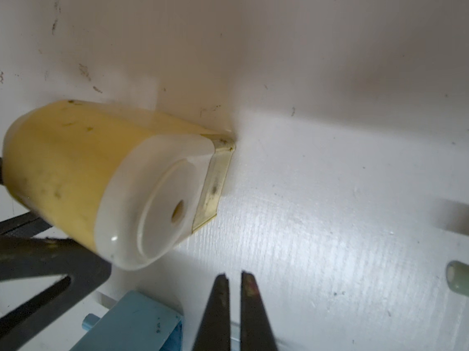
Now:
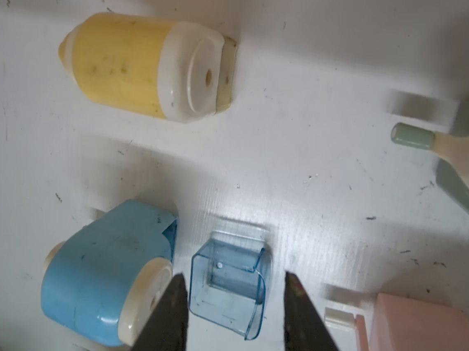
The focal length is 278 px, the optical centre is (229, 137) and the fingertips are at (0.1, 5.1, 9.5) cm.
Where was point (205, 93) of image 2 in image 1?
[169, 230]
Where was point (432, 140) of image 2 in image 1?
out of view
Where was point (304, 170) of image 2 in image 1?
[327, 286]
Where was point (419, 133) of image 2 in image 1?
out of view
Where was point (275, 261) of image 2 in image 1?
out of view
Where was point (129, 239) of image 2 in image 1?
out of view
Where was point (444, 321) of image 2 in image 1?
out of view
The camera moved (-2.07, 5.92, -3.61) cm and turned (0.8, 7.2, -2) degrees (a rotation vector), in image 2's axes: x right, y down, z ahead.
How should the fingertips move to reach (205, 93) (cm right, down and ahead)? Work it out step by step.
Same point in image 1: (169, 230)
Lens distortion: small
Without the rotation = (169, 230) rotated by (-0.8, -7.2, 2) degrees = (127, 235)
Parallax in y = 235 - 93 = 142 px
Pixels from centre = 235 - 137 = 98 px
Depth = (focal length * move down - pixels from centre * move ahead) / parallax = (278 * 5.92 - 98 * (-3.61)) / 142 = (1645.76 - (-353.78)) / 142 = 1999.54 / 142 = 14.1 cm
Right of the camera = (x - centre x) * depth / focal length = (205 - 229) * 14.1 / 278 = -1.2 cm
Down from the camera = (y - centre y) * depth / focal length = (93 - 137) * 14.1 / 278 = -2.2 cm
Offset = (right, down, depth) - fingertips = (-1.2, -2.2, 14.1) - (0.1, 5.1, 9.5) = (-1.3, -7.3, 4.6) cm
Would closing now pinch that exact spot? no
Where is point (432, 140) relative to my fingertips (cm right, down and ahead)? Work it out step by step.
Same point in image 1: out of view, so can't triangulate
Estimated depth ~ 14.7 cm
Right of the camera = (x - centre x) * depth / focal length = (432 - 229) * 14.7 / 278 = 10.7 cm
Down from the camera = (y - centre y) * depth / focal length = (140 - 137) * 14.7 / 278 = 0.2 cm
Offset = (right, down, depth) - fingertips = (10.7, 0.2, 14.7) - (0.1, 5.1, 9.5) = (10.6, -4.9, 5.2) cm
Would closing now pinch that exact spot? no
